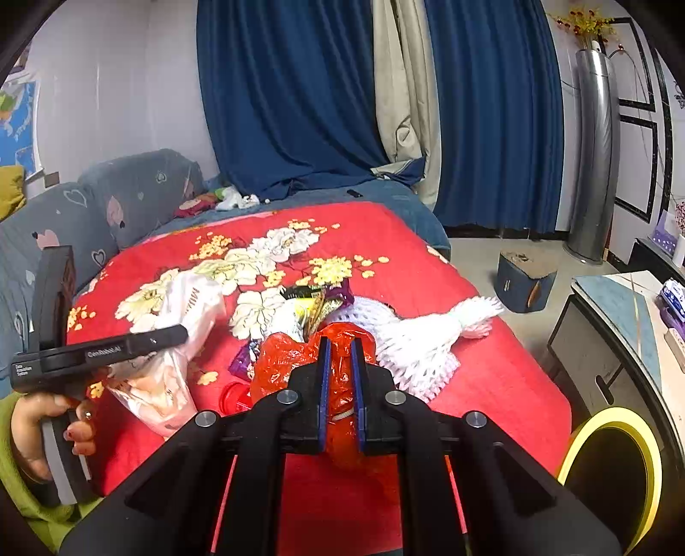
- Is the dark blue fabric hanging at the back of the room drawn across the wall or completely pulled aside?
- The dark blue curtains are drawn across most of the back wall.
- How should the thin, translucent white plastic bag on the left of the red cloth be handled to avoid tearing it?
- Grip it gently and lift slowly.
- Which is closer to where the photo was taken from, the dark box seen at (x=525, y=278) or the spot at (x=211, y=178)?
- Looks like the dark box seen at (x=525, y=278).
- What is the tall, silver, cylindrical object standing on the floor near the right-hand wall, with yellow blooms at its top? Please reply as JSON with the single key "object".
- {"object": "floor vase"}
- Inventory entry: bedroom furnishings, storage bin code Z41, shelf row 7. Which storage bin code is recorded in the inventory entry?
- Z41
